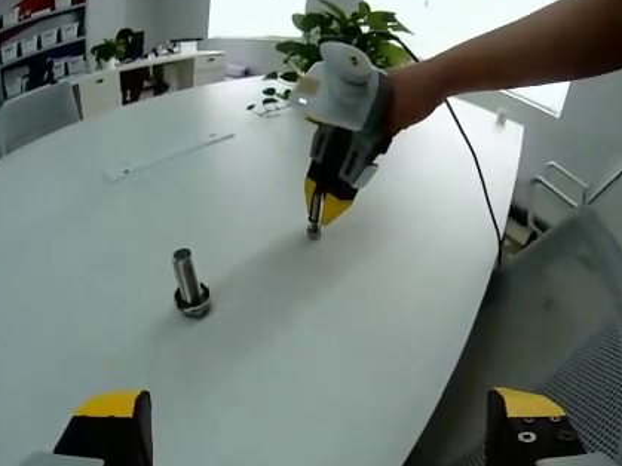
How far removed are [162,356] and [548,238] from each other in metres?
0.449

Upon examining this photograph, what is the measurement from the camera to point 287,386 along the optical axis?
0.227 meters

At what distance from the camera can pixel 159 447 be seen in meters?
0.169

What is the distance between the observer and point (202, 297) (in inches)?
10.72

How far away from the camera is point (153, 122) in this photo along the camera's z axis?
74.9 cm

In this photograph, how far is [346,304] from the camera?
0.304 m

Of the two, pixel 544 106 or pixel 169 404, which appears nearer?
pixel 169 404

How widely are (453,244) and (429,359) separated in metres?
0.206

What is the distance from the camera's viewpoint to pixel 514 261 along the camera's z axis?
357mm

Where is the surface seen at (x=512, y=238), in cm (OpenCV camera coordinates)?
(112.9, 0.7, 150.2)

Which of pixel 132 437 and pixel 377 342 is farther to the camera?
pixel 377 342

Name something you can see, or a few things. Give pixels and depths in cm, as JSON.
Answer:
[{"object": "small upright bolt", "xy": [315, 232], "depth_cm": 38.2}, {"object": "large upright bolt", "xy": [190, 282], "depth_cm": 25.3}]

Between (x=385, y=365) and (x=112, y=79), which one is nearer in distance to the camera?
(x=385, y=365)

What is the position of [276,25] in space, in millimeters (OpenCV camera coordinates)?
(-380, -2363, 3000)

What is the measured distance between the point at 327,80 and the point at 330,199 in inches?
5.31

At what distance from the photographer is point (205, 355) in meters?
0.241

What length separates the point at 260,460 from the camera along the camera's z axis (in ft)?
0.574

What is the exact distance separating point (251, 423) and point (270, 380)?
4.1 cm
